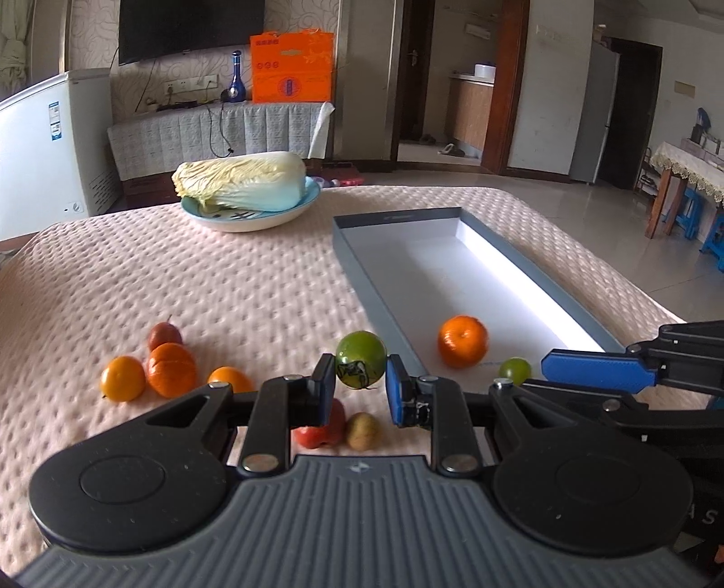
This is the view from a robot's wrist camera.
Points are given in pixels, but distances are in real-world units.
est. distance the spot at 621,398 to the spot at 587,423: 49mm
further back: the spot at 182,149 or the spot at 446,391: The spot at 182,149
Euclidean the spot at 415,124–the spot at 538,101: 1391mm
